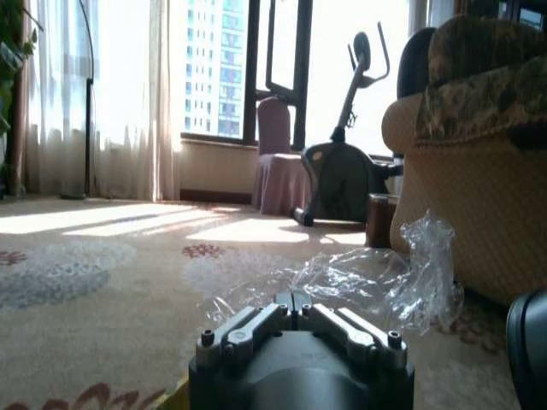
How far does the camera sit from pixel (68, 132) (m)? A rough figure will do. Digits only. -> 2.50
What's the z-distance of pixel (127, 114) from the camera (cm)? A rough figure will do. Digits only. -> 263
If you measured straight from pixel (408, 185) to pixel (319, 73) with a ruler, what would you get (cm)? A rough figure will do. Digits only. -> 219
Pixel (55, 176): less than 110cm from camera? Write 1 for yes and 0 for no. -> 0
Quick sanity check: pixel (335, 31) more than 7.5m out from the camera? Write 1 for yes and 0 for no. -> 0
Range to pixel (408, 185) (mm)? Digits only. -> 1459
